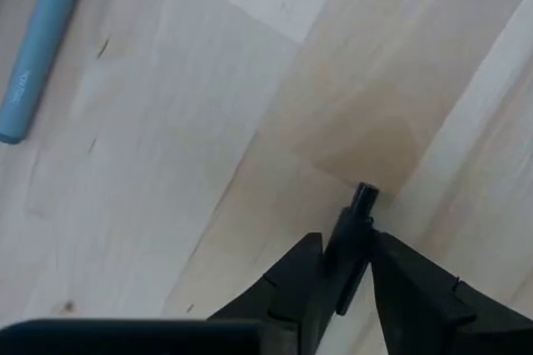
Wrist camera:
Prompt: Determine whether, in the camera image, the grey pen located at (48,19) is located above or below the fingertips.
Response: above

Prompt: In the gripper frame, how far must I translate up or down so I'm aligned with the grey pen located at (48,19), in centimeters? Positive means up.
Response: 6.6

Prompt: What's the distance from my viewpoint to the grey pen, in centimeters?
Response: 10.6

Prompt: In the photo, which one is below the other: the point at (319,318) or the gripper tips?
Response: the point at (319,318)

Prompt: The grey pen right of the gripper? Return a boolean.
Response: false

